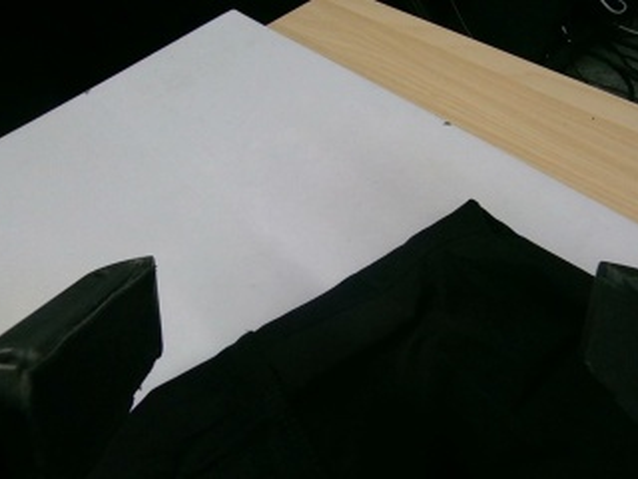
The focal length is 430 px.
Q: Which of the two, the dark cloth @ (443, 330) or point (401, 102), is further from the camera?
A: point (401, 102)
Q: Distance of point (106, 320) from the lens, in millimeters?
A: 70 millimeters
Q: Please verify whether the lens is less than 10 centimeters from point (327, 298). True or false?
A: false
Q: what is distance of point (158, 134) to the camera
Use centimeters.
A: 25.3 centimeters
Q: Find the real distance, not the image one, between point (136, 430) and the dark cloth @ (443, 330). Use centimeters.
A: 11.0 centimeters
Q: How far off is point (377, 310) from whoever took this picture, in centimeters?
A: 15.9 centimeters
